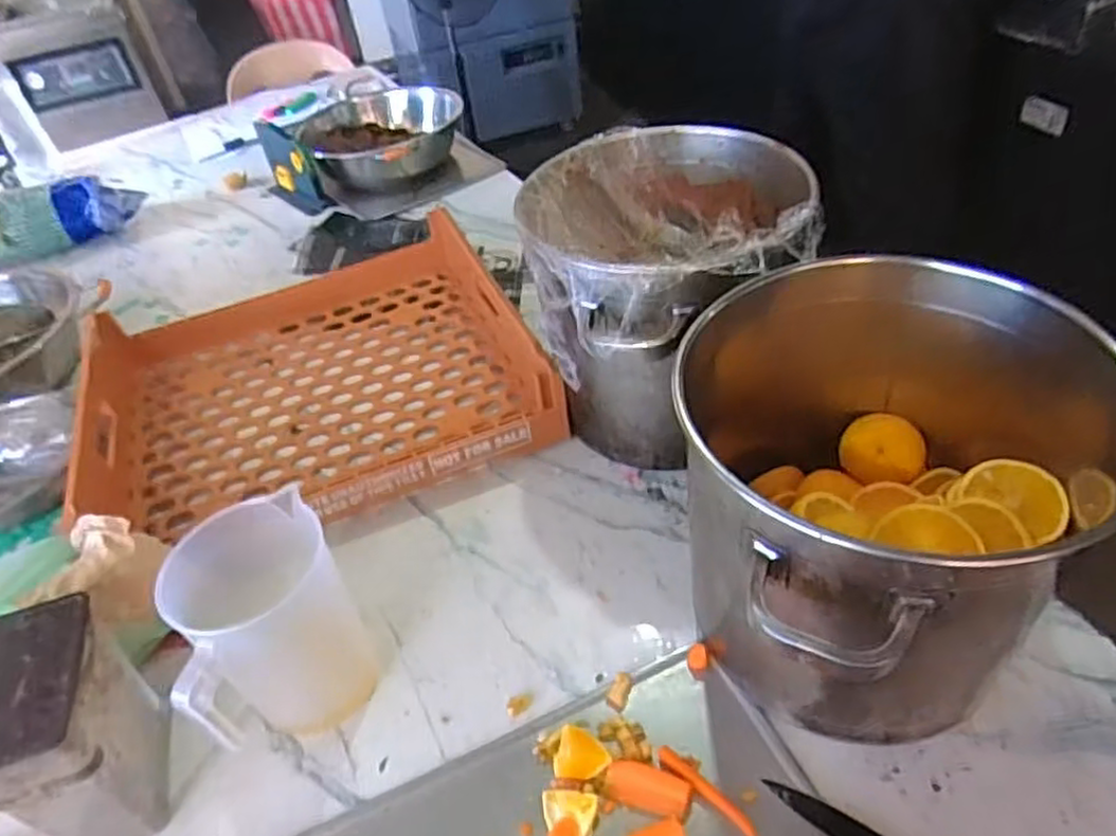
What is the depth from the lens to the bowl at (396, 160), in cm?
156.1
